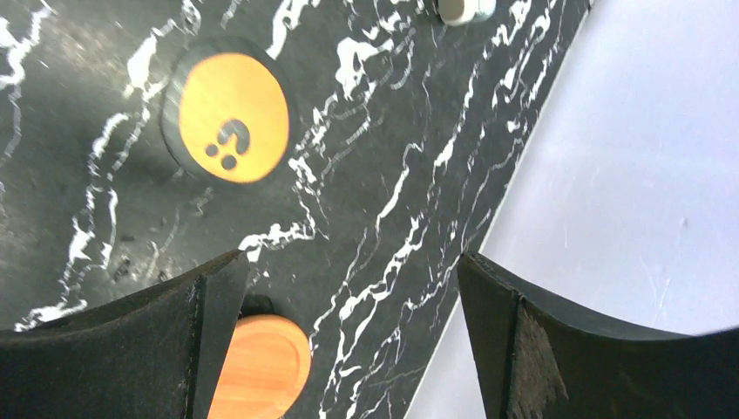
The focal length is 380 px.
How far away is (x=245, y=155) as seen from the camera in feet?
0.775

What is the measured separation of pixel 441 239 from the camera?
37.2cm

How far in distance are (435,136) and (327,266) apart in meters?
0.147

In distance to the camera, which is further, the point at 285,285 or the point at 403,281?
the point at 403,281

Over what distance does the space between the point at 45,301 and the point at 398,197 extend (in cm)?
24.1

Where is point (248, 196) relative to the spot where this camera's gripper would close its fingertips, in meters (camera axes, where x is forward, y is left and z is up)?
(0.096, 0.071, 0.028)

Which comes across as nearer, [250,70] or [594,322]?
[594,322]

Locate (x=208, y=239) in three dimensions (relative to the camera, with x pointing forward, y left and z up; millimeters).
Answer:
(237, 102, -16)

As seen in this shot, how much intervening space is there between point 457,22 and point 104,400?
314 millimetres

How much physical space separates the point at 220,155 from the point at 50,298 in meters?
0.115

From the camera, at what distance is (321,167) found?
0.273 meters

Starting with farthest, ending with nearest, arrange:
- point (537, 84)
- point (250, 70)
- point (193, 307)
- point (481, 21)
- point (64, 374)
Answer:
point (537, 84) → point (481, 21) → point (250, 70) → point (193, 307) → point (64, 374)

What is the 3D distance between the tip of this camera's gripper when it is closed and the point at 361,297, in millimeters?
186

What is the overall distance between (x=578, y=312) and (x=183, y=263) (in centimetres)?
21.9

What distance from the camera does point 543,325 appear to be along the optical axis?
7.9 cm

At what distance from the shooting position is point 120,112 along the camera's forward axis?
194 mm

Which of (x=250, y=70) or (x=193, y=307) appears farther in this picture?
(x=250, y=70)

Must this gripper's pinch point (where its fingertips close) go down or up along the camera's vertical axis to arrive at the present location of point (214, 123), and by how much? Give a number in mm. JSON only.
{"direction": "up", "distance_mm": 70}

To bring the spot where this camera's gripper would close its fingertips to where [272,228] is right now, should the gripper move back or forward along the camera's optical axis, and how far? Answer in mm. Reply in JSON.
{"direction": "forward", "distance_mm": 112}

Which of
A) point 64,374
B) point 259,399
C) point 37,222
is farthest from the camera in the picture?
point 259,399

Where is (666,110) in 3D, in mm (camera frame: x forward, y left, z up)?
(373, -296, 103)

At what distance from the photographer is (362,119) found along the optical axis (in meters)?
0.283

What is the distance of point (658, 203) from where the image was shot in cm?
35.1

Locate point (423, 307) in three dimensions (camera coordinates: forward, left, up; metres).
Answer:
(0.382, -0.054, -0.095)

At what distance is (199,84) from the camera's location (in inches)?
8.31

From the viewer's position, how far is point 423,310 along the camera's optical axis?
1.256 feet

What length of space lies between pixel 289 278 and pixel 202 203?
0.085 meters
